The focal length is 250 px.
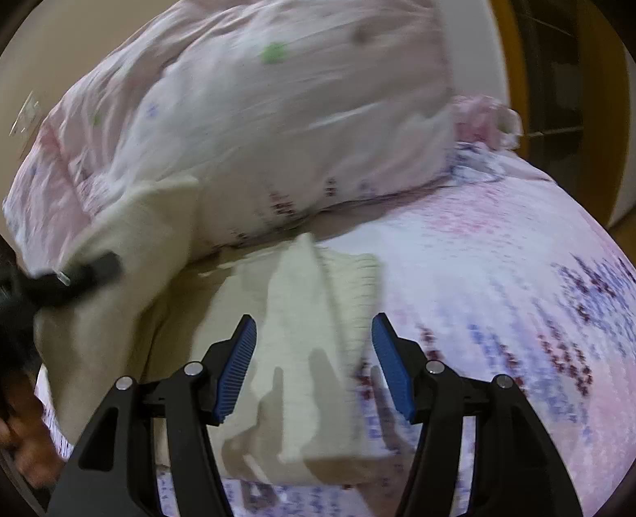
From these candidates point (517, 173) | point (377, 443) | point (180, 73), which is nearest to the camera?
point (377, 443)

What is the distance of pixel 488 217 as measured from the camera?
21.4 cm

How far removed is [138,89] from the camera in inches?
6.53

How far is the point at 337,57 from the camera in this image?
0.155 m

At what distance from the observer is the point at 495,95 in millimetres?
293

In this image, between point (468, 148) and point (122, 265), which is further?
point (468, 148)

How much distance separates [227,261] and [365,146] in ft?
0.659

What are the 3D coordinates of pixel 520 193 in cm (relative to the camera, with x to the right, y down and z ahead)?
(24.0, -7.7, 21.7)

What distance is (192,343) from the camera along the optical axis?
20.6 centimetres

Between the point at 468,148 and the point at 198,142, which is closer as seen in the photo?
the point at 198,142

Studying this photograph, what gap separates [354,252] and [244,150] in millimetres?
141

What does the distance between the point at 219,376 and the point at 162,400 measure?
0.89 inches

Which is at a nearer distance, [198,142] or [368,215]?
[198,142]

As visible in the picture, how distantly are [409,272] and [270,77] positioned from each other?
20.2 cm

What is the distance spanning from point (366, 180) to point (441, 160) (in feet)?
0.318

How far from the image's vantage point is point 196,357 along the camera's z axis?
19.2 centimetres

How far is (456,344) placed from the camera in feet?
0.481

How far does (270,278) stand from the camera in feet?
0.796

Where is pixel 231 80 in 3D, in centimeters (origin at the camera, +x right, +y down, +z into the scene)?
(-7.1, -14.9, 16.0)

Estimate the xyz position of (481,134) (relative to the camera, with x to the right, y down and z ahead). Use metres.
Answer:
(0.265, -0.200, 0.304)

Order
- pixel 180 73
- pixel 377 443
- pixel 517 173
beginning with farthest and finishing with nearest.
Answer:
1. pixel 517 173
2. pixel 180 73
3. pixel 377 443

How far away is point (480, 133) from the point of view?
0.999ft

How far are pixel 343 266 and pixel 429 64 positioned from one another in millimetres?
229
